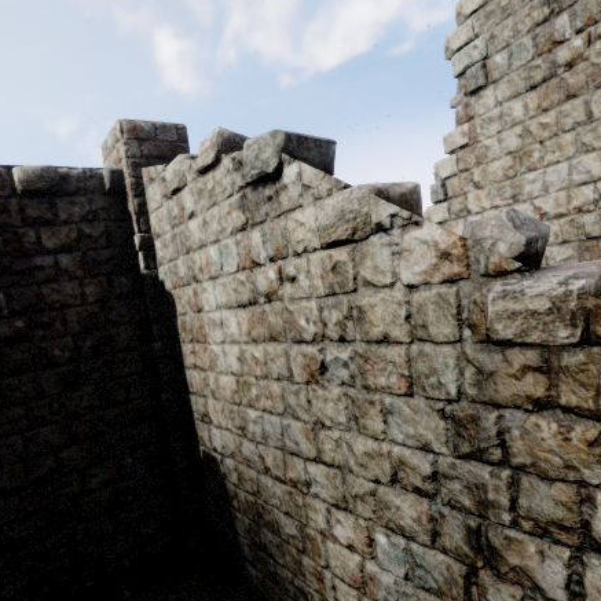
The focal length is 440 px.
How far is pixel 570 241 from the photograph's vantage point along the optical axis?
728cm

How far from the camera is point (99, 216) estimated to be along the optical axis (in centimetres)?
812

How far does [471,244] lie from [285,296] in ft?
7.65

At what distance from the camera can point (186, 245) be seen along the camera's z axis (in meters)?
7.15

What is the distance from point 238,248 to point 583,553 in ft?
15.4

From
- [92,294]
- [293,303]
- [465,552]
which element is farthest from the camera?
[92,294]

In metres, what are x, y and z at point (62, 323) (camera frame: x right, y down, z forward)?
(-4.14, 0.43, 7.57)

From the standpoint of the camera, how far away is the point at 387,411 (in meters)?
4.05

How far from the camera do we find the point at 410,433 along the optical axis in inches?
152

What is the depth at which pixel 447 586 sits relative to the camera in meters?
3.67

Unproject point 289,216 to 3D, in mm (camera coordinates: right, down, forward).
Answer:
(-124, -874, 4892)

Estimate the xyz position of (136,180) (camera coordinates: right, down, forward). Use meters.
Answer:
(-2.99, -2.13, 8.30)

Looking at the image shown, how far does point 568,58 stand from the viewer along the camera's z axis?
23.3 ft

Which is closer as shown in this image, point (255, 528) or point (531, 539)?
point (531, 539)

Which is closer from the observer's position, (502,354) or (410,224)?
(502,354)

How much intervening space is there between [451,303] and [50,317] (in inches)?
267

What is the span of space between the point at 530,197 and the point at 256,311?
5.28 metres

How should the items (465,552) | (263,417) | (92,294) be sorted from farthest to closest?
1. (92,294)
2. (263,417)
3. (465,552)

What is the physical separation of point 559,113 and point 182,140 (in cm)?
648

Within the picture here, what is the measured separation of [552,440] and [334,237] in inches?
97.9

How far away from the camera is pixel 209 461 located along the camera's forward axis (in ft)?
24.7

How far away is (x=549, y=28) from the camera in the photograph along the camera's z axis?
732 cm

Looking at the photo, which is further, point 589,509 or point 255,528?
point 255,528
